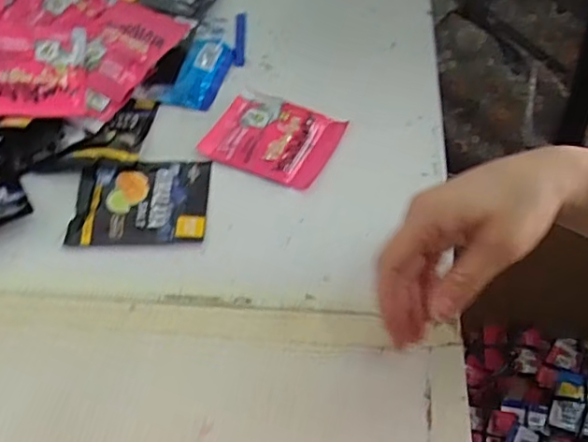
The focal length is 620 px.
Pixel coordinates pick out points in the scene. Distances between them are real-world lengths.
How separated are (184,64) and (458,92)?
0.377 meters

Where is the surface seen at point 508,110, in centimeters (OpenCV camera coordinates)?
(27.3, -14.1, 78.5)

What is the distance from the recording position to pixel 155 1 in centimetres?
63.6

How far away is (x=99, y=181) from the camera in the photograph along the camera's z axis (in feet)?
1.659

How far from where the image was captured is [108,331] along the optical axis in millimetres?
426

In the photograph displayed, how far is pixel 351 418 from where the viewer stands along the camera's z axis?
38.5 centimetres

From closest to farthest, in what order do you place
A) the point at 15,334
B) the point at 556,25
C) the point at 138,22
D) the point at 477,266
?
1. the point at 477,266
2. the point at 15,334
3. the point at 138,22
4. the point at 556,25

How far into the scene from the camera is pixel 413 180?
1.657 ft

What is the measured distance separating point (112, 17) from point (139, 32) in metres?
0.043

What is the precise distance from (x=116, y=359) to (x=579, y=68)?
659mm

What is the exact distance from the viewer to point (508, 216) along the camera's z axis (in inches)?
13.22

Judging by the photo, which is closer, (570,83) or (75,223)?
(75,223)

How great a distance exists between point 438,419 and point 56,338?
0.851 ft

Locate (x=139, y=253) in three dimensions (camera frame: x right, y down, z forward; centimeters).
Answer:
(-11.7, 2.4, 46.6)

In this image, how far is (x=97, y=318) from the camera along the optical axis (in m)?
0.433

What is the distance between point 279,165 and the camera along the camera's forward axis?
0.513 metres

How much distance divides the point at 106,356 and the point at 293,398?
0.128 m

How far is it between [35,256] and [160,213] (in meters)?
0.097

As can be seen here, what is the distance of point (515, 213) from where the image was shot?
1.105 ft

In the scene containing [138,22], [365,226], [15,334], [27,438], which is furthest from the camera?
[138,22]

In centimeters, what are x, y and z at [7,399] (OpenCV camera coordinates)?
(-18.0, 11.2, 38.8)

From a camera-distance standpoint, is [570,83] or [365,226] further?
[570,83]
